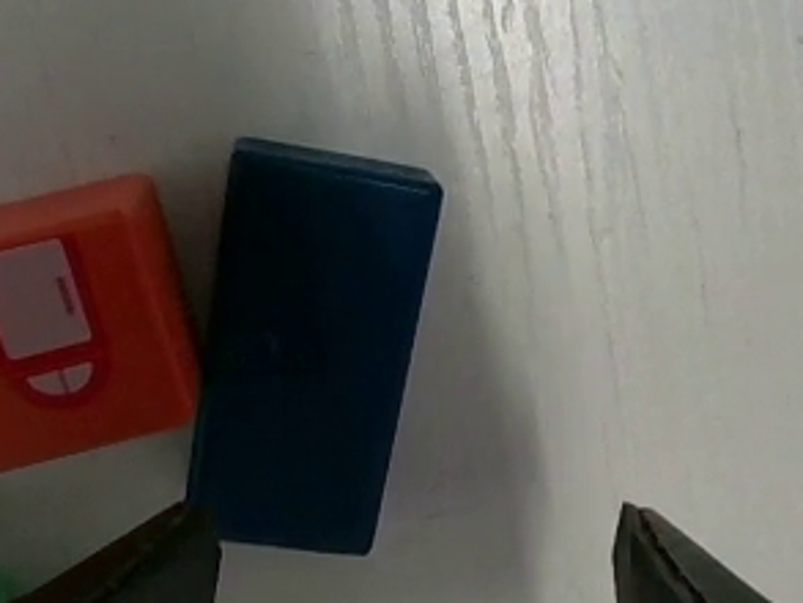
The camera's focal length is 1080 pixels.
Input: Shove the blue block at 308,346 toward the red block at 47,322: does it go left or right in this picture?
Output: left
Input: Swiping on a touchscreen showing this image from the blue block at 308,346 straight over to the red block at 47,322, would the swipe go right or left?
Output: left
